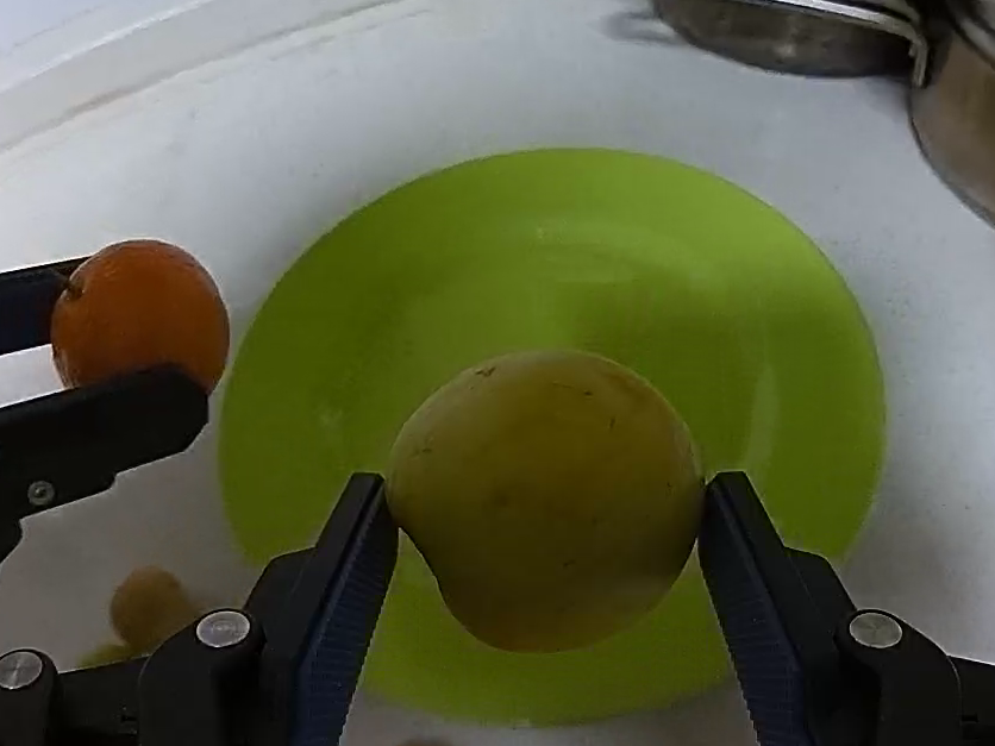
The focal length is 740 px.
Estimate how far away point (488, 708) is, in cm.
16.7
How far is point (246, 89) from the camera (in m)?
0.409
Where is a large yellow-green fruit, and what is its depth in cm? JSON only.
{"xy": [546, 483], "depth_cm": 9.7}
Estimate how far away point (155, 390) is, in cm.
11.8
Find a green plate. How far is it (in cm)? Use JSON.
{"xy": [645, 263], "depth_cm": 27.8}
